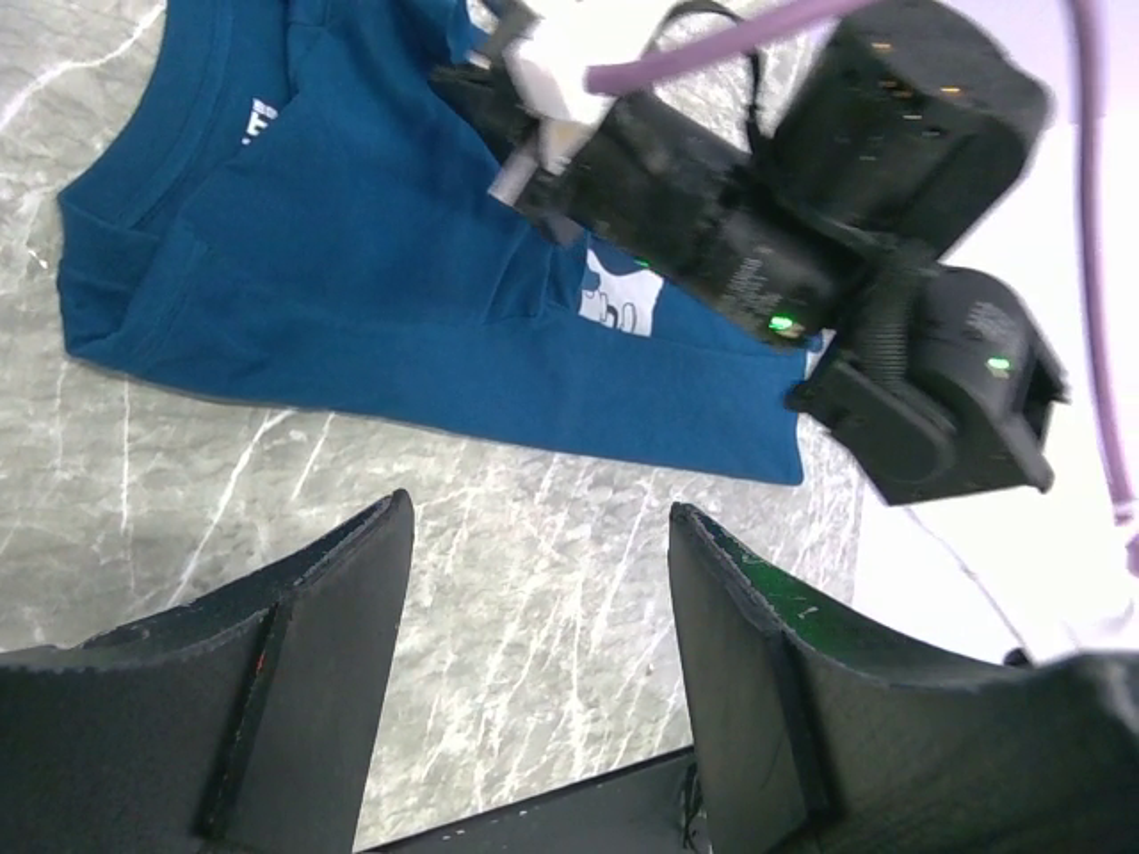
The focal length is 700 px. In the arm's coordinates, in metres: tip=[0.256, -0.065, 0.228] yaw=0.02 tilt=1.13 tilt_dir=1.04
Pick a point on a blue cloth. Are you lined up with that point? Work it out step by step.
Blue cloth: at (287, 239)
Spot straight below the gripper: (182, 469)
Gap right in the image ≈ 0.039 m
Gap up in the image ≈ 0.105 m
Image right, in the arm's axes = (cos(yaw), sin(yaw)) = (cos(0.02), sin(0.02)) = (1.000, 0.020)
Image up, in the arm's axes = (-sin(yaw), cos(yaw)) = (-0.020, 1.000)
Move = gap right · image right + gap up · image up = 0.039 · (1.000, 0.020) + 0.105 · (-0.020, 1.000) = (0.037, 0.106) m
Target = tip + move = (0.256, -0.065) + (0.037, 0.106) = (0.293, 0.041) m
Distance to move = √(0.037² + 0.106²) = 0.112 m
Lined up (within 0.02 m)? 0.112 ≥ 0.02, so no
